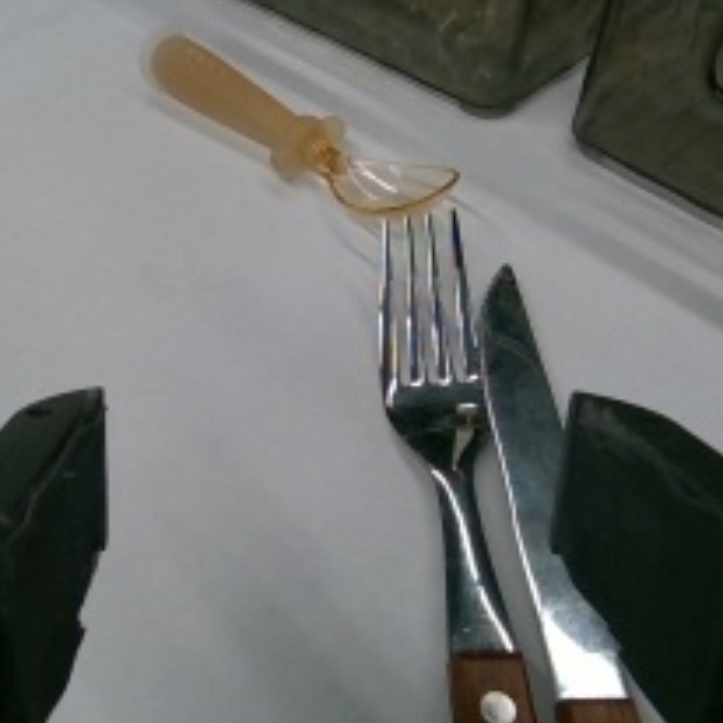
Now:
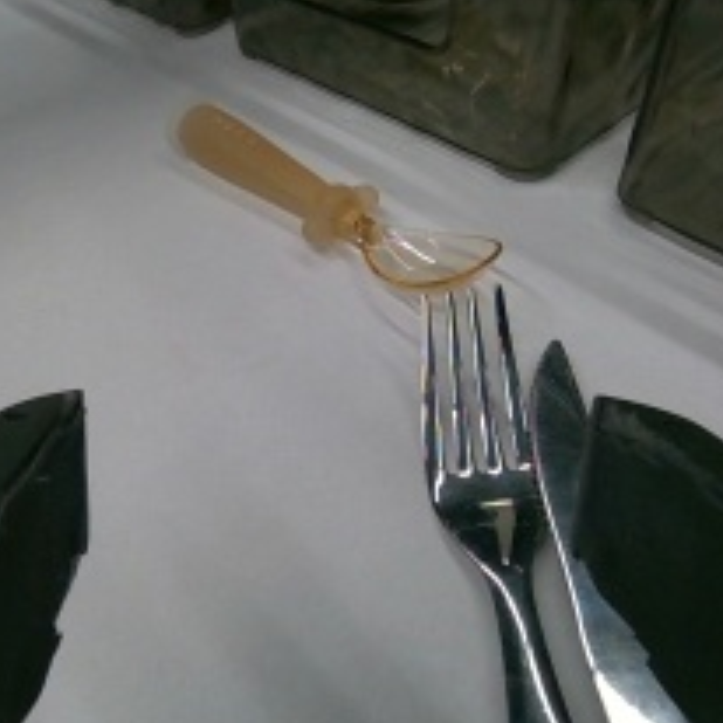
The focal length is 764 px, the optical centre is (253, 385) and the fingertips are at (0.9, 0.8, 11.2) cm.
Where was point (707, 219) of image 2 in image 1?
[653, 155]
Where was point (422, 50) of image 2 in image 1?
out of view
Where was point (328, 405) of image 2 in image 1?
[291, 322]
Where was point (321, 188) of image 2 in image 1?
[290, 119]
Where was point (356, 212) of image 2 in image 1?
[322, 142]
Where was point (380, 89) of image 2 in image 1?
[352, 26]
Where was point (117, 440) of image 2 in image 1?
[92, 356]
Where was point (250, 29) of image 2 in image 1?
out of view
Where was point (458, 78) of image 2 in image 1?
[426, 16]
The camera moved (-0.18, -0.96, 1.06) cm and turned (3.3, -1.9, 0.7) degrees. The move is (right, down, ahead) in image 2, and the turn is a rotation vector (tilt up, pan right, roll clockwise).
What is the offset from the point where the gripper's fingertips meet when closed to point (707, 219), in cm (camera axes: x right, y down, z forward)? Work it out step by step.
Same point in image 1: (653, 155)
Lens distortion: small
Without the rotation = (653, 155) rotated by (-3.3, 1.9, -0.7) degrees = (677, 194)
Shift in x = 677 - 707 = -30 px
Pixels from centre = 677 - 253 = 424 px
Depth = (focal length × move right - pixels from centre × move ahead) / shift = (764 × (-0.18) - 424 × 1.06) / (-30) = (-137.52 - 449.44) / (-30) = -586.96 / (-30) = 19.6 cm
Right of the camera = (x - centre x) × depth / focal length = (707 - 253) × 19.6 / 764 = 11.6 cm
Down from the camera = (y - centre y) × depth / focal length = (219 - 385) × 19.6 / 764 = -4.3 cm
Offset = (right, down, depth) - fingertips = (11.6, -4.3, 19.6) - (0.9, 0.8, 11.2) = (10.7, -5.1, 8.4) cm
Between the fingers? no
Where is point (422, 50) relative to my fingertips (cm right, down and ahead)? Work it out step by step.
Same point in image 1: out of view, so can't triangulate
Depth by eye ≈ 23.0 cm
Right of the camera = (x - centre x) × depth / focal length = (422 - 253) × 23.0 / 764 = 5.1 cm
Down from the camera = (y - centre y) × depth / focal length = (50 - 385) × 23.0 / 764 = -10.1 cm
Offset = (right, down, depth) - fingertips = (5.1, -10.1, 23.0) - (0.9, 0.8, 11.2) = (4.2, -10.9, 11.8) cm
Between the fingers? no
